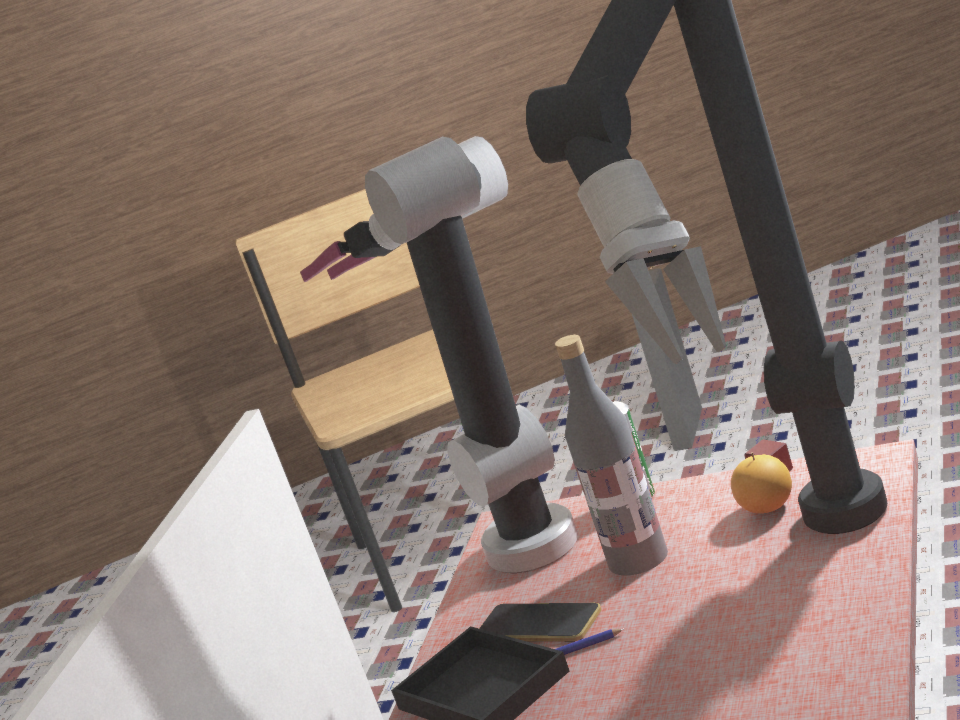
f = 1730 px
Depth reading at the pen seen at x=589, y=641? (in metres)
It's roughly 1.96 metres from the lens.
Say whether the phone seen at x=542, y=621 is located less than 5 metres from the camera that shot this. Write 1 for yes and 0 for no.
1
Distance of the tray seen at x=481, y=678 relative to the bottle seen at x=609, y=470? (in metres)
Best guess: 0.28 metres.
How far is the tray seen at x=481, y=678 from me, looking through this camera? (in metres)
I'd say 1.97 metres.
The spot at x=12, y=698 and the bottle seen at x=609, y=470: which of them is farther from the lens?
The spot at x=12, y=698 is more distant.
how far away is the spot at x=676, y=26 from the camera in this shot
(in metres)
The spot at x=676, y=26 sits about 4.73 metres away.
